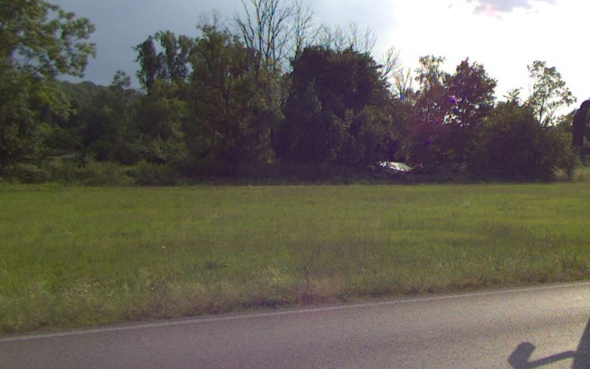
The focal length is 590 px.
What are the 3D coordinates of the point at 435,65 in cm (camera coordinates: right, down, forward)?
(1491, -1210, 6130)

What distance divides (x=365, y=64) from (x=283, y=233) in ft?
148

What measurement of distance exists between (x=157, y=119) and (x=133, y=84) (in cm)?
541

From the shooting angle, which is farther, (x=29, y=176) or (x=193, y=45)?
(x=193, y=45)

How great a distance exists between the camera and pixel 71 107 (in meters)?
39.1

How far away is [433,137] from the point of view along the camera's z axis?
63.4 m

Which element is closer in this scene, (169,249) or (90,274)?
(90,274)

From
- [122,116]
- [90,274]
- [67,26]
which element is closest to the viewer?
[90,274]

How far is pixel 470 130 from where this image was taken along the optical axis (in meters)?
65.4

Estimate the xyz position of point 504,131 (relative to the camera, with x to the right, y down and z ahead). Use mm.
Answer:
(22602, -5497, 61543)

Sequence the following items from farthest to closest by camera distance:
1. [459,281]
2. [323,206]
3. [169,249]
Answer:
[323,206]
[169,249]
[459,281]

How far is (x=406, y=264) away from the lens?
10.4m

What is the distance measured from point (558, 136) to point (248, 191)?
45.4m

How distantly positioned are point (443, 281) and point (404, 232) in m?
7.40

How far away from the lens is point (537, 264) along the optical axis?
31.4ft

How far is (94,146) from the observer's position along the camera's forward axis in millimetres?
45844

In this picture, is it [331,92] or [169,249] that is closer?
[169,249]

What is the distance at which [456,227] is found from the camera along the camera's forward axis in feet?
56.5

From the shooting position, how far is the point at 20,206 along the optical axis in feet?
77.8

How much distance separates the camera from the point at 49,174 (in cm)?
3788

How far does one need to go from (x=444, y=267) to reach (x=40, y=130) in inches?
1424

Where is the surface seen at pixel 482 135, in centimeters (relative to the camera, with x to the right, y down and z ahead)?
(2128, -539, 6522)

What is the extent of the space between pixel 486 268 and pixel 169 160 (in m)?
39.7
